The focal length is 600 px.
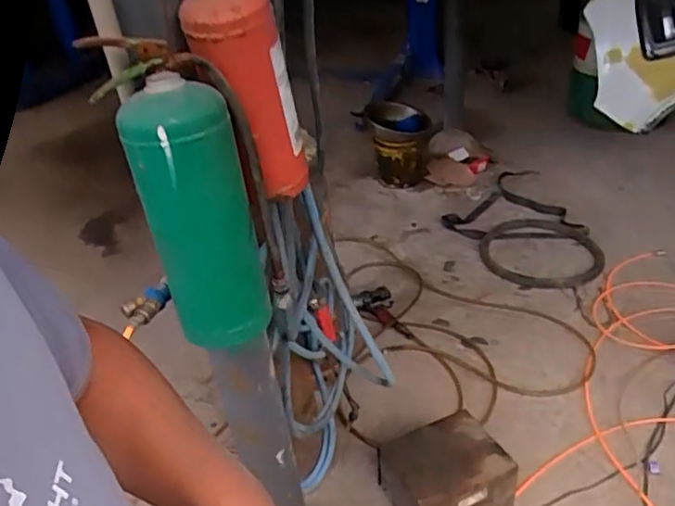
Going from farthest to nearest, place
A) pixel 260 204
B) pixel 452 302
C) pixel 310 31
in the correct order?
pixel 452 302, pixel 310 31, pixel 260 204

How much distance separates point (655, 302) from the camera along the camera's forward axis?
218.5 cm

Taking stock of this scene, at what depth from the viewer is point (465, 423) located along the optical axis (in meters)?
1.671

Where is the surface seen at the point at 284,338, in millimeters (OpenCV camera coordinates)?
(-106, 170, 1198)

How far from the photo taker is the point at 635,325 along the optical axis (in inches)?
86.19

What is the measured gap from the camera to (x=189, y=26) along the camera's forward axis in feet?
2.334

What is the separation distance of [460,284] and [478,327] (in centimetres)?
23.4

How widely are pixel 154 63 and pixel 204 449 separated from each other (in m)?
0.448

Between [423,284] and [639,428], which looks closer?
[639,428]

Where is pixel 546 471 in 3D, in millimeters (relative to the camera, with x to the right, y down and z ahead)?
(614, 641, 1770)

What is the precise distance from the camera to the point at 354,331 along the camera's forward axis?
5.289ft

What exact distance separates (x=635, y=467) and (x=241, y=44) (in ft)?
5.417

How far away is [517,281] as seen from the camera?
94.26 inches

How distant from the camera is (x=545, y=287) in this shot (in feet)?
7.829

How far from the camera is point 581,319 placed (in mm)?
2218

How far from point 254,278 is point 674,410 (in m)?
1.642

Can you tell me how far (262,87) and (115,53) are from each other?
17.8 cm

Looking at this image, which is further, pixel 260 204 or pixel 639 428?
pixel 639 428

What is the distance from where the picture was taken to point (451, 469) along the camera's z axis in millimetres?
1574

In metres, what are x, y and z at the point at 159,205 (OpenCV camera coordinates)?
(-0.213, -0.057, 0.721)

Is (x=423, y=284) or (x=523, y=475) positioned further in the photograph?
(x=423, y=284)

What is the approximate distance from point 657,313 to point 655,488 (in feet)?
2.321

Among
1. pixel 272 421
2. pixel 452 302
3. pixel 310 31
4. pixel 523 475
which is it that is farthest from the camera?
pixel 452 302
